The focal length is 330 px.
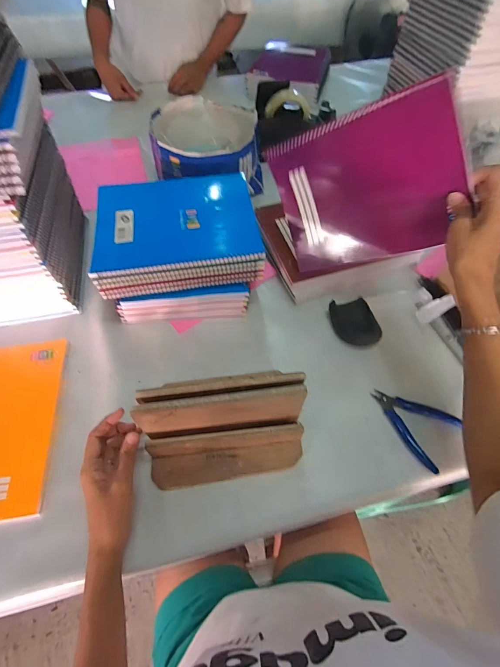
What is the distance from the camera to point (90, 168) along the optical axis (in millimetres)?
729

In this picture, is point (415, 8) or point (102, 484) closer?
point (102, 484)

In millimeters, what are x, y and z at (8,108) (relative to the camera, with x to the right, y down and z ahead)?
(-270, -252, 365)

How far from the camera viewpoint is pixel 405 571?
1005 millimetres

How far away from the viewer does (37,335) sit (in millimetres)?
548

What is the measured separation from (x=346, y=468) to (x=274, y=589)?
0.604ft

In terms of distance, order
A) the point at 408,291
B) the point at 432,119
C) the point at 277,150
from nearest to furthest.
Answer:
the point at 432,119, the point at 277,150, the point at 408,291

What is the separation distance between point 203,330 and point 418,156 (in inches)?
14.75

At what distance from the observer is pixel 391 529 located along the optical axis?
41.85 inches

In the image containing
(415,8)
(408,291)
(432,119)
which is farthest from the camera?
(415,8)

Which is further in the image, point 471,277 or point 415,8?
point 415,8

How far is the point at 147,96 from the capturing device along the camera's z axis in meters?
0.904

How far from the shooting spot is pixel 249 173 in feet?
2.139

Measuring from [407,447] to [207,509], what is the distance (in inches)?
10.79

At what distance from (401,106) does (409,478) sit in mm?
447

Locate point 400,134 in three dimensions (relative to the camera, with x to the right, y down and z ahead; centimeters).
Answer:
(17.5, -23.2, 38.8)

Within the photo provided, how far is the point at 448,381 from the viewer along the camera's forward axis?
0.499m

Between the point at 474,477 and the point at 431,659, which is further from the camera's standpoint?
the point at 474,477

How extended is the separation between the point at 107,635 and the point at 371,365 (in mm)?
453

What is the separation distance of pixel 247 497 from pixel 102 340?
0.327 m

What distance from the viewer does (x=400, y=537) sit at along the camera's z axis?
1052mm

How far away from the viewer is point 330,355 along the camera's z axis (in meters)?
0.531

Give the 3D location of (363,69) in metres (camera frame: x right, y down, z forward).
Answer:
(0.375, -0.875, 1.099)
